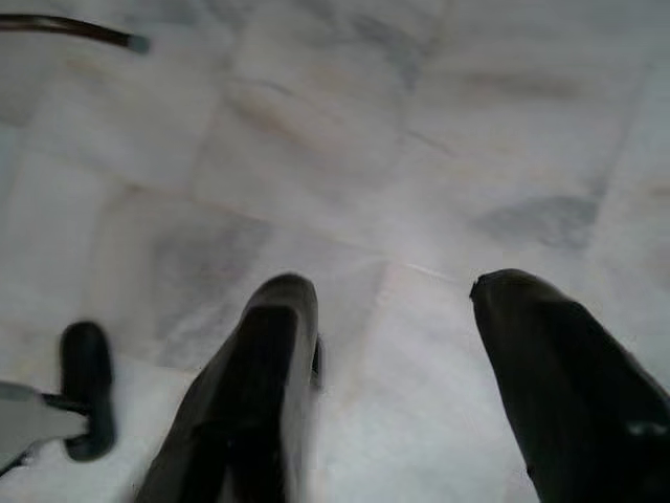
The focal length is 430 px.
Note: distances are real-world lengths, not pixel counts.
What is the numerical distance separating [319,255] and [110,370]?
14.06 inches

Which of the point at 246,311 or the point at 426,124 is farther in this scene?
the point at 426,124

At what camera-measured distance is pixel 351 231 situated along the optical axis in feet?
2.121

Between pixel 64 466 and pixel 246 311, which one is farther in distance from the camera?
pixel 64 466

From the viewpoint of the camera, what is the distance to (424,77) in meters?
0.659

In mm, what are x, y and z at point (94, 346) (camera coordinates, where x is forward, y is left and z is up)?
(618, 351, -144)

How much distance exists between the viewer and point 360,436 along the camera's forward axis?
2.060 ft

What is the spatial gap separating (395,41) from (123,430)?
0.723 m

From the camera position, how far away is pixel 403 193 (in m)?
0.649

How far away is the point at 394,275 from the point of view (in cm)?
64.2

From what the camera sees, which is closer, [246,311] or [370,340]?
[246,311]

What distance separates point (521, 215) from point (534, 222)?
0.022m

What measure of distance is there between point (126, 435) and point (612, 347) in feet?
2.358

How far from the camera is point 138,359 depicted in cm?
63.8

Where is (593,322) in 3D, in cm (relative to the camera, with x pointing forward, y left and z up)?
(7.1, -4.3, -1.2)

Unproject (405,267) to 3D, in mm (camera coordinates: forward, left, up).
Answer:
(643, -107, -30)

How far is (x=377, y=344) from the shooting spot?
636mm

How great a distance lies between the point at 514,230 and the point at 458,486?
0.389 meters

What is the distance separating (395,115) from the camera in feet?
2.147

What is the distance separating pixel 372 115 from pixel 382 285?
26.1cm

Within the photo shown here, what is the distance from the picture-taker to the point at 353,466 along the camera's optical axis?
0.625 metres
